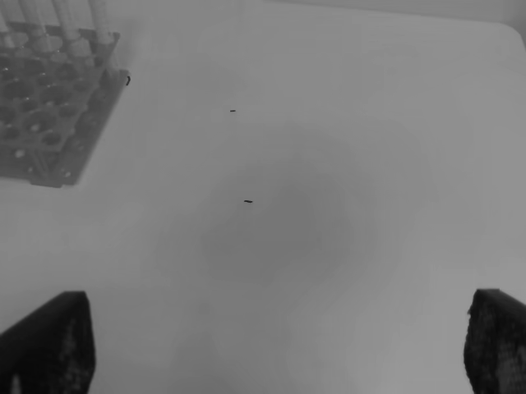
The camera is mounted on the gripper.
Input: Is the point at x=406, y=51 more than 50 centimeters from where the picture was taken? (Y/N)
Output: Y
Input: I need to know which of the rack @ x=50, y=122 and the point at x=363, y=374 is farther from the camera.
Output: The rack @ x=50, y=122
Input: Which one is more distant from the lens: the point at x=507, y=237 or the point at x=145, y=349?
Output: The point at x=507, y=237
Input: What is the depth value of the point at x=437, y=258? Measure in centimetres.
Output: 43.4 centimeters
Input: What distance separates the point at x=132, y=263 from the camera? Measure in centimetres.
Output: 42.3 centimeters
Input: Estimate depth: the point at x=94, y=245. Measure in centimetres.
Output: 43.2 centimeters
